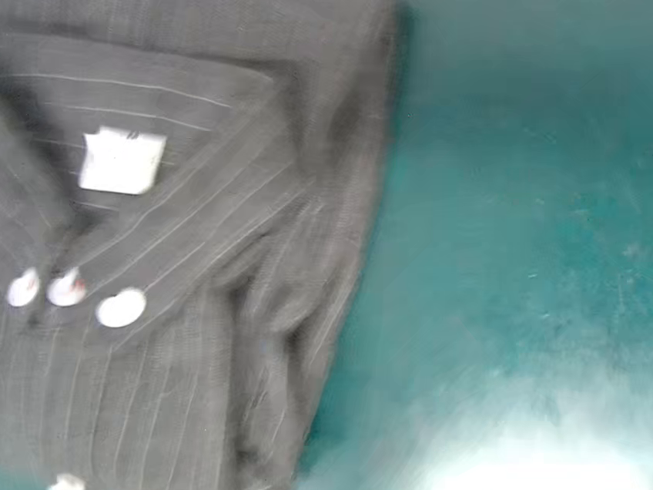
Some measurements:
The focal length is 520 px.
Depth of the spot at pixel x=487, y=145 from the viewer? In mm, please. 218mm
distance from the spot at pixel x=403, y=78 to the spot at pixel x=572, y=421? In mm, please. 161mm
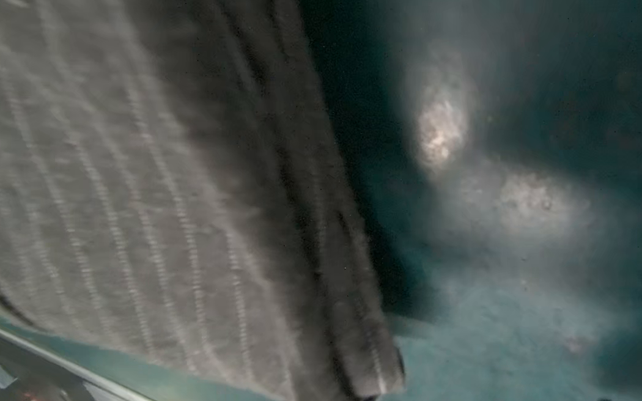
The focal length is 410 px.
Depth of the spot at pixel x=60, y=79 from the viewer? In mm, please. 90mm
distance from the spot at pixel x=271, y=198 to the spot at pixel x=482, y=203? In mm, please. 43mm
